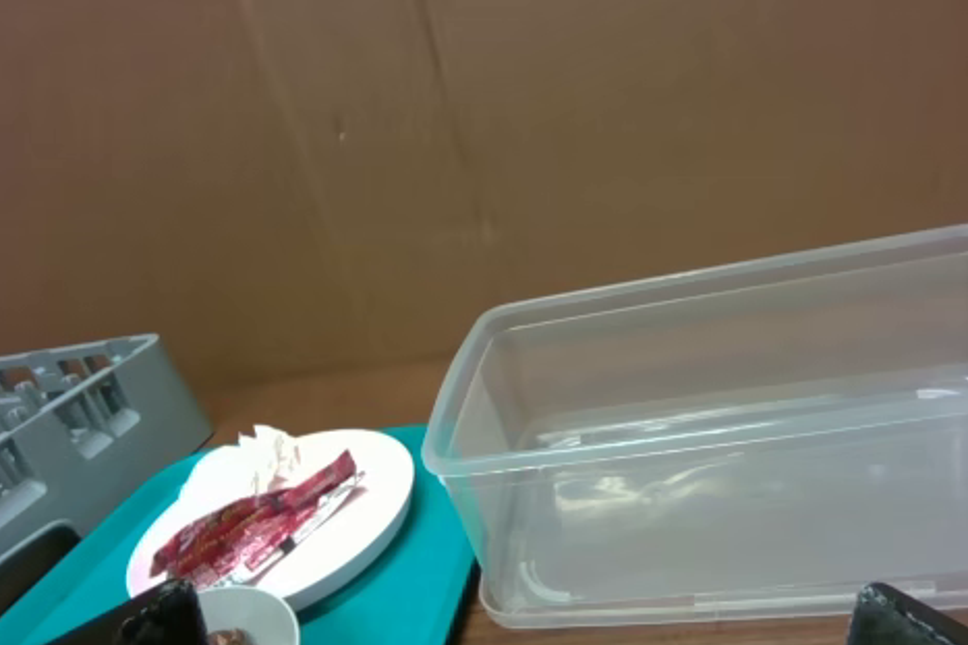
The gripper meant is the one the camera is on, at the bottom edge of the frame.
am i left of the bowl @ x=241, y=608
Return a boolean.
False
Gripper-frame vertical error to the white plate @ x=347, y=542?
Down by 19.2 centimetres.
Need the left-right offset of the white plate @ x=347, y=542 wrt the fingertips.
Left by 10.8 centimetres.
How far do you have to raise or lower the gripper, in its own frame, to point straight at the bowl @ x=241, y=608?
Down by 17.4 centimetres.
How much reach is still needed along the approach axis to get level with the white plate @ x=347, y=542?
25.4 centimetres.
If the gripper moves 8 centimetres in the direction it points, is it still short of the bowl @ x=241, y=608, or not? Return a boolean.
True
